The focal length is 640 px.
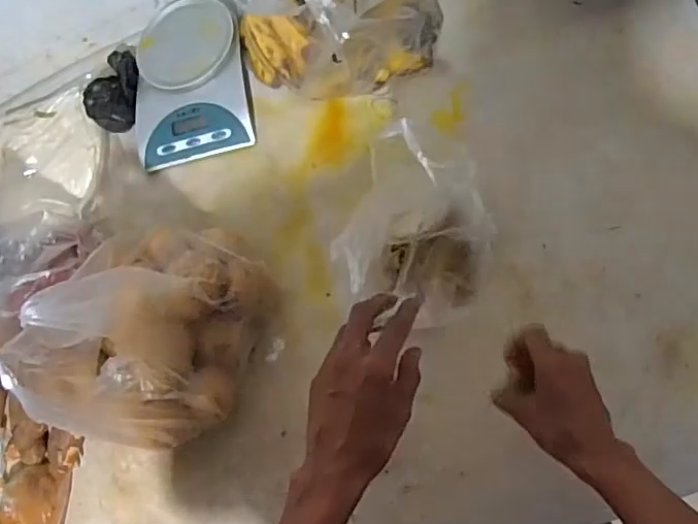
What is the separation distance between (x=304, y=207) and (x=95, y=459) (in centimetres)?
40.3

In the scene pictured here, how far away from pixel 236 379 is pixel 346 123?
318mm

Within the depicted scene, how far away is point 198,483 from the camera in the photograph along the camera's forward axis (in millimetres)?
704

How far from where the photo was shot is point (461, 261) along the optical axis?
0.63 metres

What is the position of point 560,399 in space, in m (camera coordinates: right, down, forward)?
(0.180, 0.116, 0.513)

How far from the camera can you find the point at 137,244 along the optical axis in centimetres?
68.3

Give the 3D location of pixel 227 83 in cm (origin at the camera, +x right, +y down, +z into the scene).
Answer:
(-15.1, -22.0, 74.8)

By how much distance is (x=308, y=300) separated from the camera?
719mm

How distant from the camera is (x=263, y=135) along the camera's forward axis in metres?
0.76

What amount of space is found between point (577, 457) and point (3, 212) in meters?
0.76

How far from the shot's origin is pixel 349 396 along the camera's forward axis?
454 mm

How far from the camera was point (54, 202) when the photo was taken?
0.77 metres

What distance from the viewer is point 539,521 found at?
1.941 ft

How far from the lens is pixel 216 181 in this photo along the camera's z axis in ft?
2.50

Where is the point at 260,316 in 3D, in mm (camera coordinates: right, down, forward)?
(-98, 58, 699)

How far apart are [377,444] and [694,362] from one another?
389 mm
